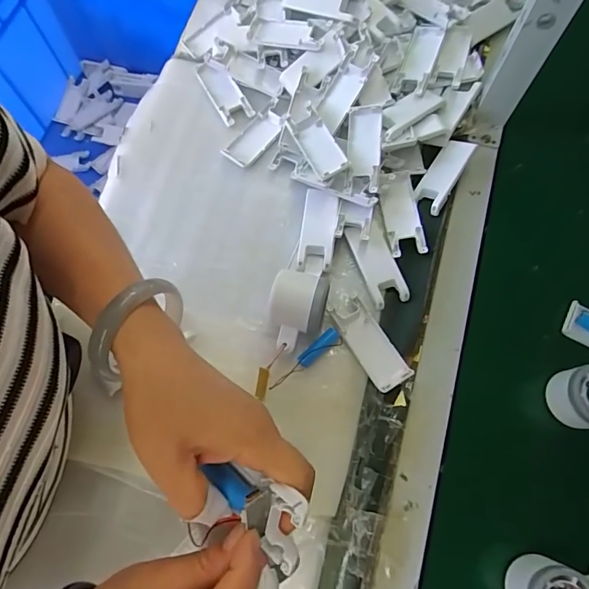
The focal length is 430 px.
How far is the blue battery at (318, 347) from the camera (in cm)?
44.3
